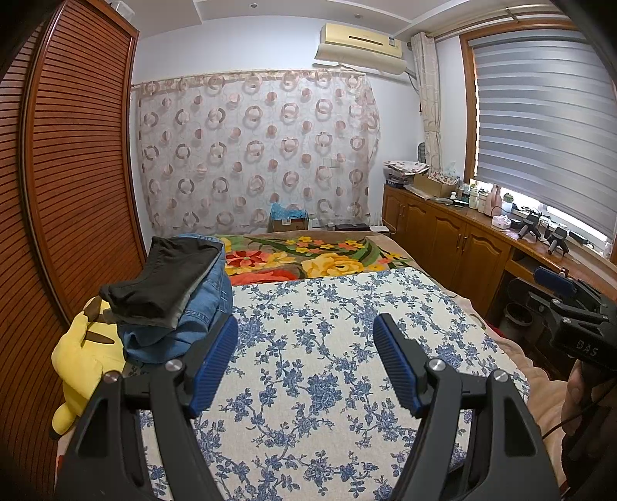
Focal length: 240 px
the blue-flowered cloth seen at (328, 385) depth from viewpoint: 31 cm.
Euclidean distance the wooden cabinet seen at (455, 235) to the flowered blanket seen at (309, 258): 106 cm.
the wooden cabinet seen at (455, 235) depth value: 143 cm.
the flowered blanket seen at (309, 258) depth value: 129 cm.
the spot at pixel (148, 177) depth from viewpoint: 176 cm.
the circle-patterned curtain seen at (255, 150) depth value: 194 cm.
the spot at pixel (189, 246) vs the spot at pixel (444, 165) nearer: The spot at pixel (189, 246).
